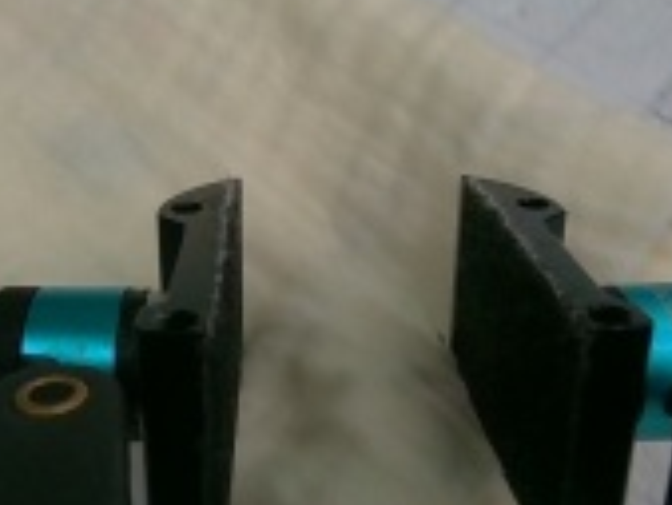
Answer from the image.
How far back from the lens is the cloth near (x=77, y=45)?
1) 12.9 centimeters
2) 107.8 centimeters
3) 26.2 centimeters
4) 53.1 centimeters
1)
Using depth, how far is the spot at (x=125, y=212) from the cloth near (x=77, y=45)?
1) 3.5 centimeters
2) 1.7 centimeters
1)
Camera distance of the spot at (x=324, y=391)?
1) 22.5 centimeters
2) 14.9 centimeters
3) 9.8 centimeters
3)
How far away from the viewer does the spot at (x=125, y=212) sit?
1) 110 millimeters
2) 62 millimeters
1)
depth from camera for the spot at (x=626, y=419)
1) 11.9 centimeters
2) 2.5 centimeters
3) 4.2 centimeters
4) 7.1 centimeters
4)
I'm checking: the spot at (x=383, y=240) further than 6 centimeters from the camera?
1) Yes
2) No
1)
